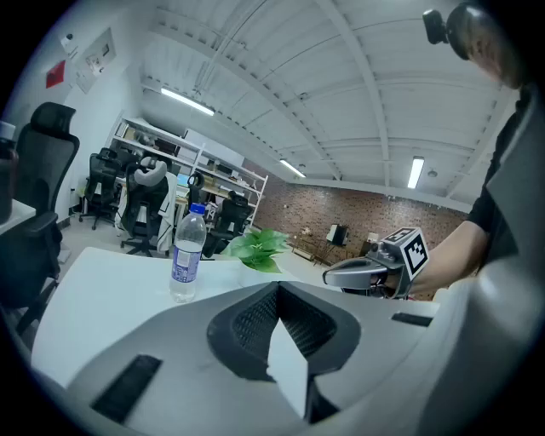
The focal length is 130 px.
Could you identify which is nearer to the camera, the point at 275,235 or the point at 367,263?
the point at 367,263

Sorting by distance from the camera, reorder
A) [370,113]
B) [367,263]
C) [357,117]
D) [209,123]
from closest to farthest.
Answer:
[367,263], [370,113], [357,117], [209,123]

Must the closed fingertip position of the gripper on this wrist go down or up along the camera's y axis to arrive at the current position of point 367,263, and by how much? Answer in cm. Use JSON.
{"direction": "down", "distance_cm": 4.0}

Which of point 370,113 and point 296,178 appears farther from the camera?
point 296,178

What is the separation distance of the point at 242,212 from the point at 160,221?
129.7 cm

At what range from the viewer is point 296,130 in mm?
2603

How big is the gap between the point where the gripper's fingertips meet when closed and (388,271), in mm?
176

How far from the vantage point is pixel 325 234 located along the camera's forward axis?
383.8 centimetres

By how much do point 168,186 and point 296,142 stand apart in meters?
3.061

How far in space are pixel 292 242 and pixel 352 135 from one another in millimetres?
3664

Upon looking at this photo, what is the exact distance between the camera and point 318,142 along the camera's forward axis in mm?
2774

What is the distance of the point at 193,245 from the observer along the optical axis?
241 mm

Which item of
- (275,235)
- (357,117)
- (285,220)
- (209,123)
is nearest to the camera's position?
(275,235)

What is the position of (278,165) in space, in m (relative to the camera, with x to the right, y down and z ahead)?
(0.117, -1.823, 4.571)

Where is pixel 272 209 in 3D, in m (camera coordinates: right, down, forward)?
(-0.084, -0.250, 5.559)

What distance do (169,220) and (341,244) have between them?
3.070m

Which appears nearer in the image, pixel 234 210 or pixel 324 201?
pixel 234 210

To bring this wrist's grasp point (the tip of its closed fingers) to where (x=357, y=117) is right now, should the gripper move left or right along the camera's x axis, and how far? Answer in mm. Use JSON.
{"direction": "right", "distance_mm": 1388}

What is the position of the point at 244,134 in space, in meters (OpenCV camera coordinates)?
(-0.825, -2.220, 3.142)

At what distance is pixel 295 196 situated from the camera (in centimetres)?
498.1

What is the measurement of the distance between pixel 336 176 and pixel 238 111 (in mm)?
3290

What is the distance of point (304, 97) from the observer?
167.5 centimetres

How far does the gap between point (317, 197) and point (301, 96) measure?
321.1 cm

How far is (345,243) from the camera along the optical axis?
8.995 ft

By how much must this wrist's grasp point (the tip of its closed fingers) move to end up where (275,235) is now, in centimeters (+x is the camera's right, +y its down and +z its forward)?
(-0.6, 0.2, 23.1)

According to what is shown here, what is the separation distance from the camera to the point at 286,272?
0.625 metres

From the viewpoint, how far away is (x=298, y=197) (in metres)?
4.905
